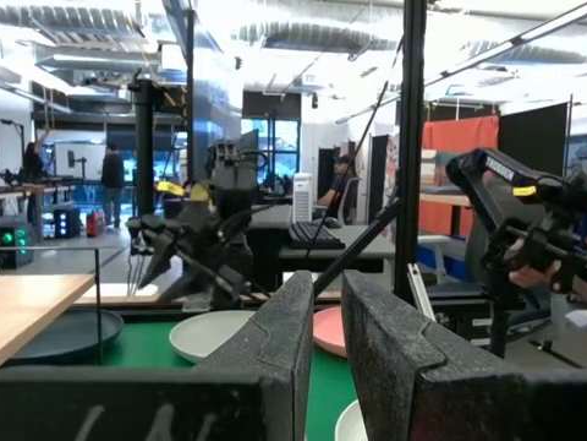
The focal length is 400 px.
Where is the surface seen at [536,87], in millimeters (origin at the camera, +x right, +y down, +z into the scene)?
(2985, -1632, 4859)

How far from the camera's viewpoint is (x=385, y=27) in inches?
157.51

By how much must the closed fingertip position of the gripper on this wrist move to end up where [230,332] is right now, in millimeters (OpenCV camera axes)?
(-117, 170, 561)

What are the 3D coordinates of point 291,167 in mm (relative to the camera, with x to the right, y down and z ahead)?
(-26, -678, 5077)

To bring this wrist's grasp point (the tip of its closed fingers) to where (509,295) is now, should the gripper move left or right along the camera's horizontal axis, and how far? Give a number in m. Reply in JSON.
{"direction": "right", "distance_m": 0.460}

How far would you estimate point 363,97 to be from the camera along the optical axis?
5.137 metres

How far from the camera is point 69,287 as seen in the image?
43.2 centimetres

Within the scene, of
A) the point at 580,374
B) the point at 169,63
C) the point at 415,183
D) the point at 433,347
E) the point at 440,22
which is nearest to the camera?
the point at 580,374

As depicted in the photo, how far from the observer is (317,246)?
1.102 metres

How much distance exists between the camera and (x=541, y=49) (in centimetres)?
409.5

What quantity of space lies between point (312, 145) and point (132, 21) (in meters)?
2.437

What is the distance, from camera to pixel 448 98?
4878mm

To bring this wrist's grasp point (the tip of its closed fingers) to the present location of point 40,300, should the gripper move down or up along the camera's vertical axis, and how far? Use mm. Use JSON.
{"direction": "down", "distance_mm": 59}

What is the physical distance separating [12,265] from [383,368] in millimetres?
4794

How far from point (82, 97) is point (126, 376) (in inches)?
231.46

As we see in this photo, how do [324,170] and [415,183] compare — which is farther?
[324,170]

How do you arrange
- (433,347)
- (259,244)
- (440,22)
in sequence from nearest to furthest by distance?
(433,347) < (259,244) < (440,22)

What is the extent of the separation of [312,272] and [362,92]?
4.497 m

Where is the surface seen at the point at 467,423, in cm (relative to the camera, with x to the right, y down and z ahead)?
(2.0, 2.3, 4.4)

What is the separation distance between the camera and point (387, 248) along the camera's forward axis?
108.3 centimetres

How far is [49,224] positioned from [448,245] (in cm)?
453.4

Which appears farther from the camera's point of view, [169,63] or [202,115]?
[169,63]

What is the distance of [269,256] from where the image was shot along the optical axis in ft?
3.566

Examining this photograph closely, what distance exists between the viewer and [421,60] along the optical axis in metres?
0.734

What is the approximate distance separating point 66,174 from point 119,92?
123.7 centimetres

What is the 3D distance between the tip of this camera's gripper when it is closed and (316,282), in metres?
0.689
